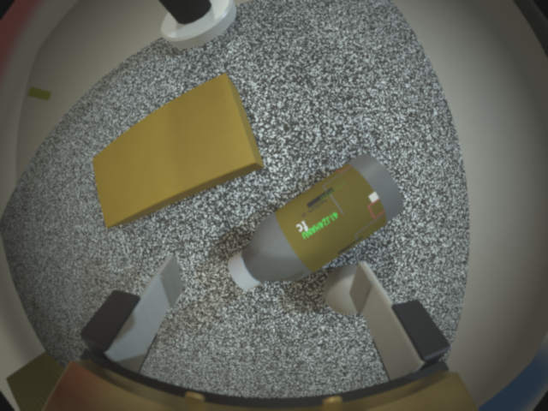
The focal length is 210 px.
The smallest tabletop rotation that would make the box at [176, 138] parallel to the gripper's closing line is 21°.
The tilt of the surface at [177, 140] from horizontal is 0°.
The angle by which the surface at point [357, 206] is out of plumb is 85°.
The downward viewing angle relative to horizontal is 81°.
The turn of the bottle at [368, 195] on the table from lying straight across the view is 34°.
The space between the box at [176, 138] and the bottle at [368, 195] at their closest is 34 millimeters.
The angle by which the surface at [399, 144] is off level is 0°.
